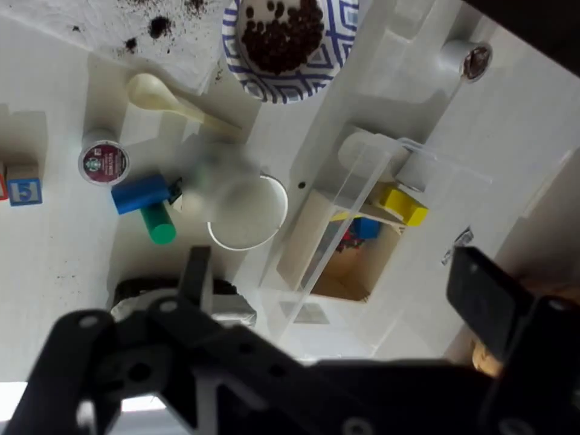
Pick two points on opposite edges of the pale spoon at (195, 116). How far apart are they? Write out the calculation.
Real size ≈ 13.2 cm
Endpoints: (127, 82), (233, 135)
Size in pixels = √((233 - 127)² + (135 - 82)²) = 119 px
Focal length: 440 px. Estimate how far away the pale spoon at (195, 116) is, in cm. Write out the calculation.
Distance from the camera = focal length · real size / size in pixels = 440 · 13.2 / 119 = 48.8 cm
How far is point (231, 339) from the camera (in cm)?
9.4
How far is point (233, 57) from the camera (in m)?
0.439
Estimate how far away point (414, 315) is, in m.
0.878
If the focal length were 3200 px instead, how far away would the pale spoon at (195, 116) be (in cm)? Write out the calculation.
Distance from the camera = focal length · real size / size in pixels = 3200 · 13.2 / 119 = 355.0 cm
